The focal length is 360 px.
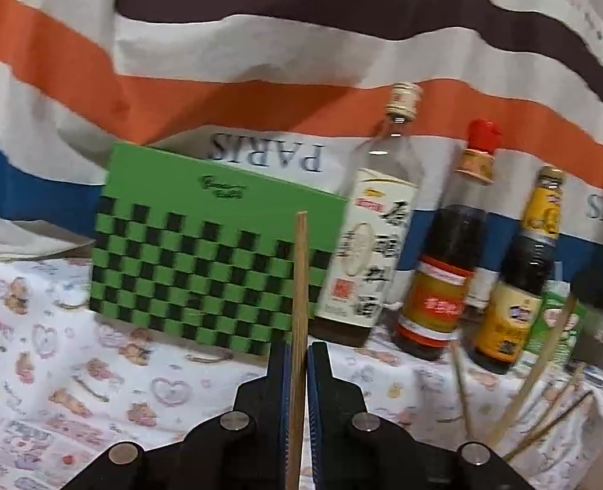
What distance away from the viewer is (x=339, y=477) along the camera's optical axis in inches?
2.52

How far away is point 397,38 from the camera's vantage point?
0.361 m

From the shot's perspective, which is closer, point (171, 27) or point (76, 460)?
point (76, 460)

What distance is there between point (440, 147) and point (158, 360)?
1.099ft

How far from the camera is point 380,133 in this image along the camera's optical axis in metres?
0.320

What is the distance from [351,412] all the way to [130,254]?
209 mm

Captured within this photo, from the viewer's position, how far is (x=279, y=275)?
0.839ft

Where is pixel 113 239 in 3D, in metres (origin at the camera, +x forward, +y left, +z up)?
(0.235, 0.136, 0.005)

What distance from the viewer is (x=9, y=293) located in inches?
9.80

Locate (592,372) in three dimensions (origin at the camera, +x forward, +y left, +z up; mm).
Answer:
(379, -439, -184)

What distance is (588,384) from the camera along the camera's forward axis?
0.371m

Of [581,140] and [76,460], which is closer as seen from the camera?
[76,460]

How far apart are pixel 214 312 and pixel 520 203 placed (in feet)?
1.131

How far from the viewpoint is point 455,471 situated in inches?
2.42

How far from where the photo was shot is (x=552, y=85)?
31.7 cm

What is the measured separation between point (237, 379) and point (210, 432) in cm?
23.3

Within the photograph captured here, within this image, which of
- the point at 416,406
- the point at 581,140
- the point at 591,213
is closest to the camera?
the point at 416,406

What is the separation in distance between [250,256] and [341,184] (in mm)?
174

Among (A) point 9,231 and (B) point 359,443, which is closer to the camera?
(B) point 359,443

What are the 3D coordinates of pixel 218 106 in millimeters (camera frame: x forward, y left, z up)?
(315, 78, 131)

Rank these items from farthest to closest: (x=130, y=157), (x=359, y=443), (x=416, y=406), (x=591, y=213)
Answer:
(x=591, y=213) > (x=416, y=406) > (x=130, y=157) > (x=359, y=443)

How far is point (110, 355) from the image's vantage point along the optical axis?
0.272m

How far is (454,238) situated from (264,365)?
22.0cm
